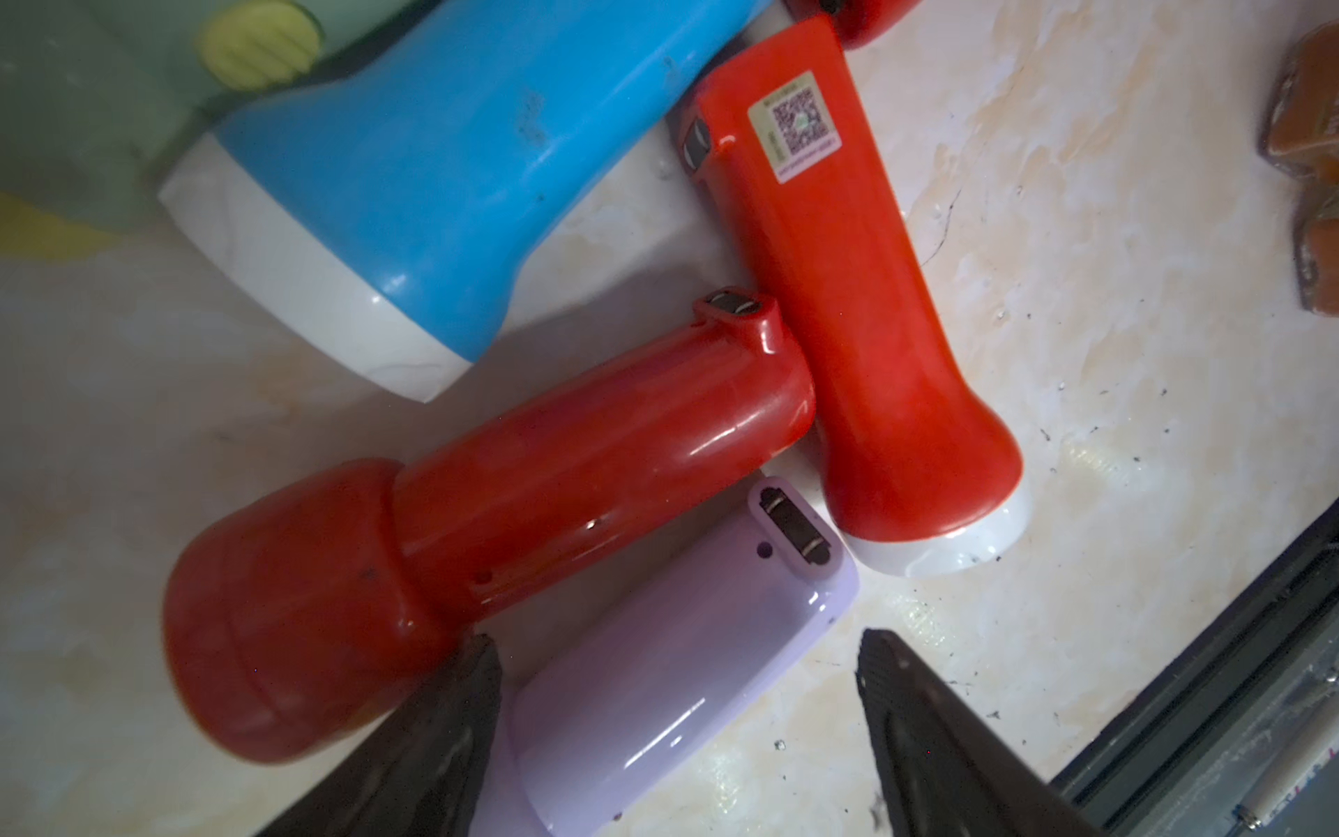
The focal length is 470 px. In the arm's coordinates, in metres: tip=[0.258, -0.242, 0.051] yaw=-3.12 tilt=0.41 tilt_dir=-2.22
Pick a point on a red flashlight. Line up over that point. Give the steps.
Red flashlight: at (406, 552)
Where the gripper would land: (667, 643)
Gap right in the image ≈ -0.048 m
Gap up in the image ≈ 0.027 m
Image right, in the arm's axes = (cos(yaw), sin(yaw)) = (cos(-3.12), sin(-3.12)) = (-1.000, -0.022)
Image up, in the arm's axes = (-sin(yaw), cos(yaw)) = (0.022, -1.000)
Move = gap right × image right + gap up × image up = -0.048 × (-1.000, -0.022) + 0.027 × (0.022, -1.000) = (0.049, -0.026) m
Target = tip + move = (0.258, -0.242) + (0.049, -0.026) = (0.307, -0.268) m
Length of the move = √(0.049² + (-0.026)²) = 0.055 m
Lined up before the move (within 0.02 m)? 0.055 ≥ 0.02, so no
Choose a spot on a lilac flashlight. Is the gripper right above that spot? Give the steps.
Lilac flashlight: at (651, 695)
Where the gripper would land: (667, 643)
Gap right in the image ≈ -0.004 m
Gap up in the image ≈ -0.010 m
Image right, in the arm's axes = (cos(yaw), sin(yaw)) = (cos(-3.12), sin(-3.12)) = (-1.000, -0.022)
Image up, in the arm's axes = (-sin(yaw), cos(yaw)) = (0.022, -1.000)
Move = gap right × image right + gap up × image up = -0.004 × (-1.000, -0.022) + (-0.010) × (0.022, -1.000) = (0.004, 0.010) m
Target = tip + move = (0.258, -0.242) + (0.004, 0.010) = (0.262, -0.232) m
Length of the move = √(0.004² + 0.010²) = 0.011 m
Lined up (within 0.02 m)? 0.011 < 0.02, so yes
